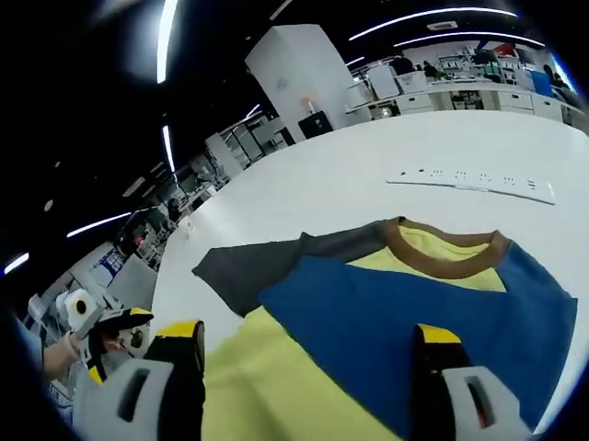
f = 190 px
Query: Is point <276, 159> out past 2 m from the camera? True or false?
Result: False
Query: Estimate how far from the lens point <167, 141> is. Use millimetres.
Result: 3668 mm
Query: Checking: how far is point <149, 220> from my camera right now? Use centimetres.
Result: 425.7 cm
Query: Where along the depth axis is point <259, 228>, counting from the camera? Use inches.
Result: 16.4 in
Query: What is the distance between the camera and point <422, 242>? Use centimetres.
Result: 17.0 cm
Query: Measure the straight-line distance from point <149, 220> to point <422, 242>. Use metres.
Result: 6.150 m
